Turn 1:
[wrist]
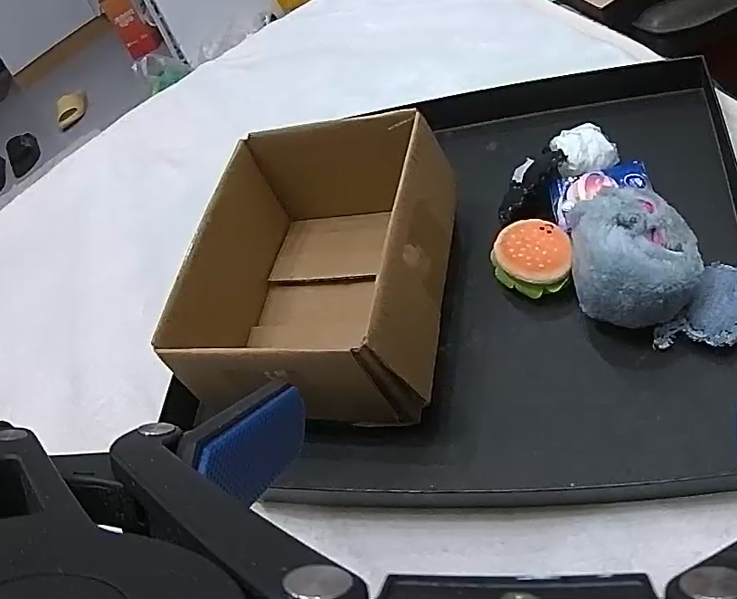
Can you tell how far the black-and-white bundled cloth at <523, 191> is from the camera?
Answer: ~17.8 in.
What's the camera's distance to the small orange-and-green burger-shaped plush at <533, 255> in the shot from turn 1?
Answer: ~16.3 in.
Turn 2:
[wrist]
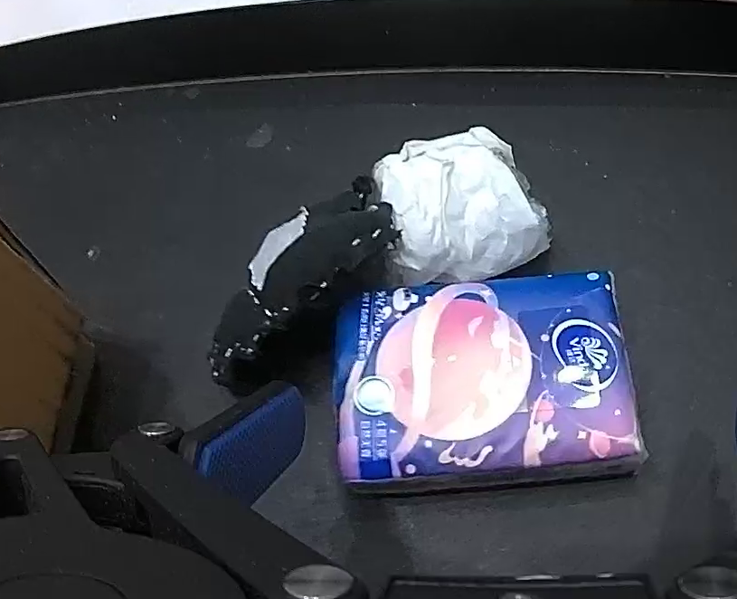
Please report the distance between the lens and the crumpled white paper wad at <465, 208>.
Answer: ~6.5 in.
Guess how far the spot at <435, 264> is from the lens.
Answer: ~6.5 in.
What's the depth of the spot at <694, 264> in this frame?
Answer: ~6.7 in.
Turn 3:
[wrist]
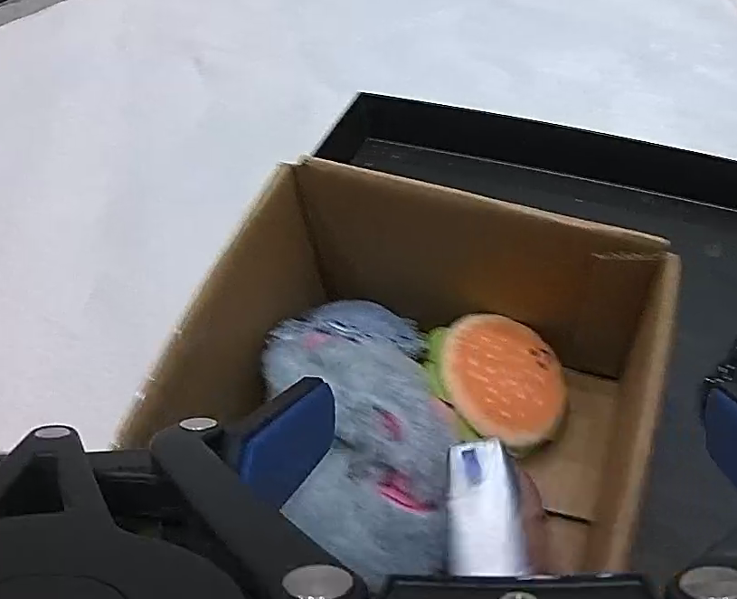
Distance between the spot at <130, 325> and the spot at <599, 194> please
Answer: ~10.2 in.
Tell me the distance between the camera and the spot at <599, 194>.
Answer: ~13.3 in.
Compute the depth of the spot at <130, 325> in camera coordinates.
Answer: ~13.6 in.
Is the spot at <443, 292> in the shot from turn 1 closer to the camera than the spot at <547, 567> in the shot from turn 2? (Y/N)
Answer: N.
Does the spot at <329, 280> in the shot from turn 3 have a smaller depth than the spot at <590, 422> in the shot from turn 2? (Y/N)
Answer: N.
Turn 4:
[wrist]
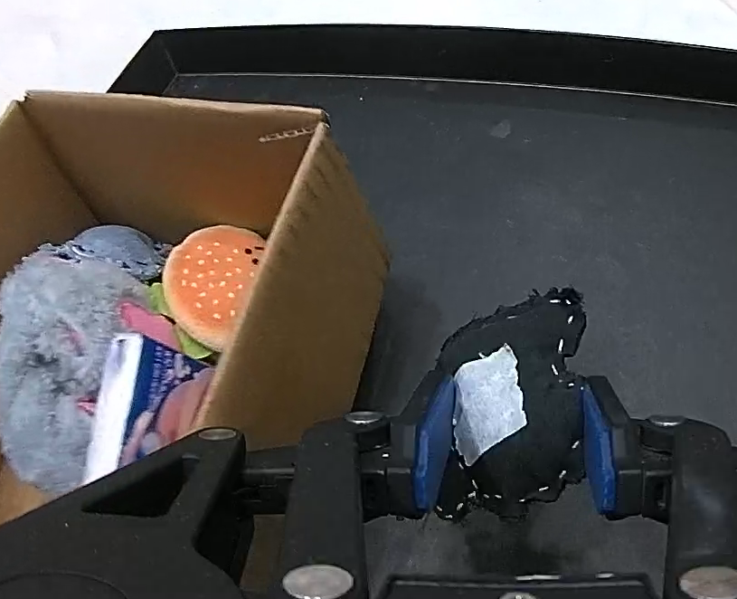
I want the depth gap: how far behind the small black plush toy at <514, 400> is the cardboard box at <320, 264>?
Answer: ~2.5 in.
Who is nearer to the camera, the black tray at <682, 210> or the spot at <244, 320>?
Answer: The spot at <244, 320>.
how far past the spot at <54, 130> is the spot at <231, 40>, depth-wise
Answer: ~3.8 in.
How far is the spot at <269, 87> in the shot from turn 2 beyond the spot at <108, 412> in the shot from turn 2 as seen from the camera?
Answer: ~1.9 in.
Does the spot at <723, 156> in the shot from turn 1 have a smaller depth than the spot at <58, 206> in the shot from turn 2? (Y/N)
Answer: N.
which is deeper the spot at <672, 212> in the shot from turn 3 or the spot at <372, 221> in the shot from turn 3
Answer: The spot at <672, 212> in the shot from turn 3.
